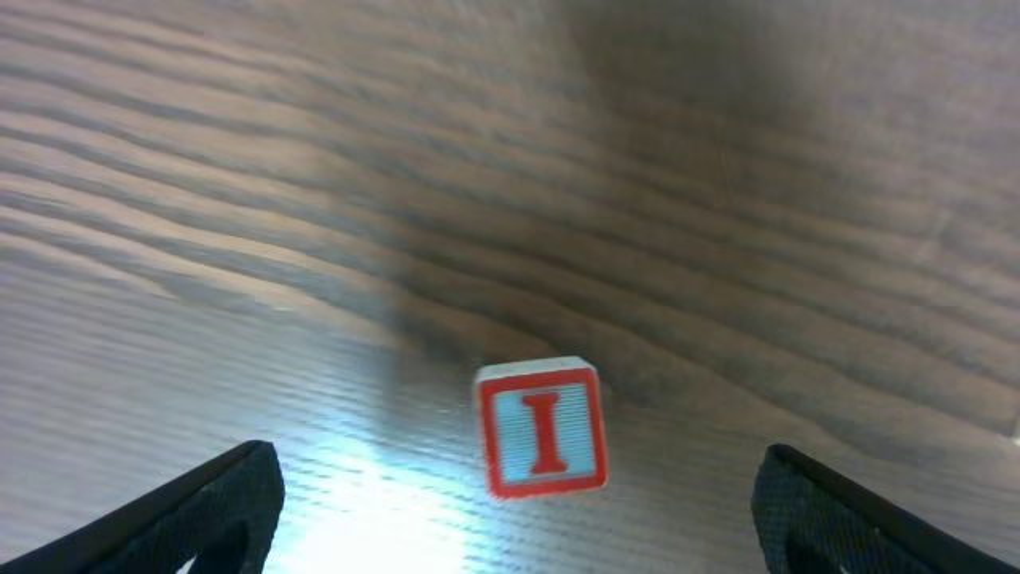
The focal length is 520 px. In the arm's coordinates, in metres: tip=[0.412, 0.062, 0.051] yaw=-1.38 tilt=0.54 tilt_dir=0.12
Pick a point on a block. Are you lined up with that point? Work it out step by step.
Block: at (544, 437)
Spot straight below the gripper: (504, 437)
Gap right in the image ~ 0.009 m
Gap up in the image ~ -0.001 m
Image right, in the arm's axes = (cos(yaw), sin(yaw)) = (cos(-1.38), sin(-1.38)) = (0.190, -0.982)
Image up, in the arm's axes = (-sin(yaw), cos(yaw)) = (0.982, 0.190)
Move = gap right * image right + gap up * image up = 0.009 * (0.190, -0.982) + (-0.001) * (0.982, 0.190) = (0.001, -0.009) m
Goal = tip + move = (0.412, 0.062) + (0.001, -0.009) = (0.413, 0.053) m
Distance to move = sqrt(0.001**2 + (-0.009)**2) = 0.009 m
Lined up (within 0.02 m)? 0.009 < 0.02, so yes
